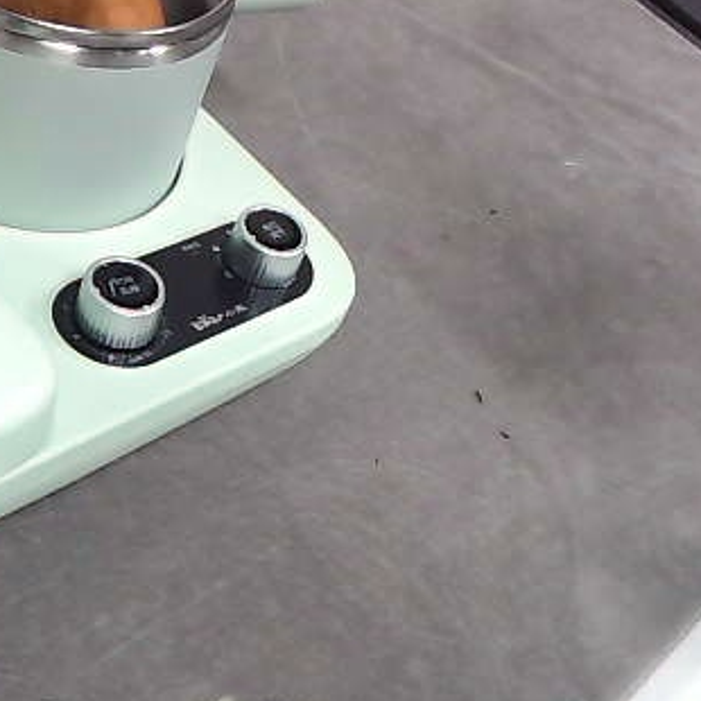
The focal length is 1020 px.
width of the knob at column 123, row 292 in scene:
1.3 inches
